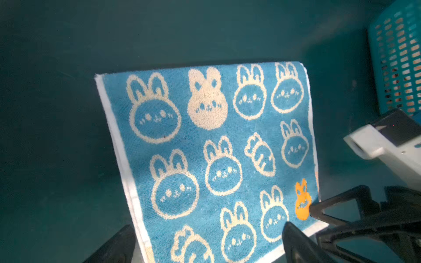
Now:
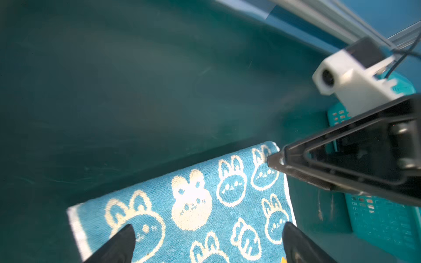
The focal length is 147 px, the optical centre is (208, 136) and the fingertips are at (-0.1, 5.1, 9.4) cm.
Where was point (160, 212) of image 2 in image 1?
[177, 103]
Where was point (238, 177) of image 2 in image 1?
[257, 89]
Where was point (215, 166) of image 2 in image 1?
[234, 68]
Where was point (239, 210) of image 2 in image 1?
[256, 125]
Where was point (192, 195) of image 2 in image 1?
[208, 95]
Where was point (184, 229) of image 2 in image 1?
[199, 126]
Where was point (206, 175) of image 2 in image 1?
[224, 75]
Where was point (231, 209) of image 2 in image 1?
[247, 121]
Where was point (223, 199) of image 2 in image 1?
[239, 110]
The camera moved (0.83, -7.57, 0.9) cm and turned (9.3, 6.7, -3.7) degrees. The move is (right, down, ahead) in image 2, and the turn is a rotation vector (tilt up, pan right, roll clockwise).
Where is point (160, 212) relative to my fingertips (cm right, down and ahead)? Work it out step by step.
In image 1: (177, 103)
Lens distortion: small, but non-square pixels can throw off triangulation
Depth by eye ≈ 15.5 cm
Right of the camera ≈ -5.1 cm
Down from the camera ≈ 7.4 cm
From the fingertips = (right, down, depth) - fingertips = (-5.1, 7.4, 15.5) - (-0.1, 5.1, 9.4) = (-5.0, 2.3, 6.1) cm
Between the fingers? no
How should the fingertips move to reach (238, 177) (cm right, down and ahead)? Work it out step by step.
In image 1: (257, 89)
Lens distortion: small, but non-square pixels can throw off triangulation
Depth by eye ≈ 20.1 cm
Right of the camera ≈ 4.1 cm
Down from the camera ≈ 5.2 cm
From the fingertips = (right, down, depth) - fingertips = (4.1, 5.2, 20.1) - (-0.1, 5.1, 9.4) = (4.2, 0.1, 10.7) cm
Between the fingers? no
